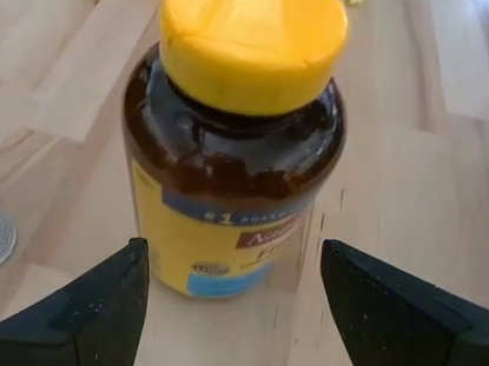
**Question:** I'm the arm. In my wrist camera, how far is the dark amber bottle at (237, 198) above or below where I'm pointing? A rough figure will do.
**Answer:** up by 15 mm

